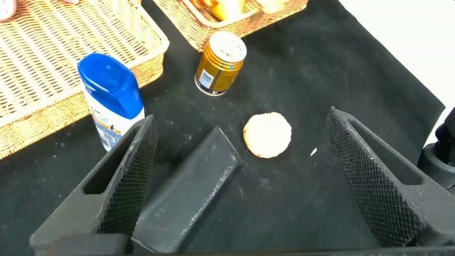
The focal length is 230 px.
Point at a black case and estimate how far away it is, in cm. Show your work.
Position in the image: (186, 188)
Edges: (169, 179), (207, 206)
Apparent size = sqrt((207 - 169)^2 + (206 - 179)^2) = 47 px
Real size ≈ 6.1 cm
Depth = focal length * real size / apparent size = 230 * 6.1 / 47 = 29.9 cm
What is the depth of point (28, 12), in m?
0.35
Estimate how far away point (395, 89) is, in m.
0.60
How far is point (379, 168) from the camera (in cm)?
8.7
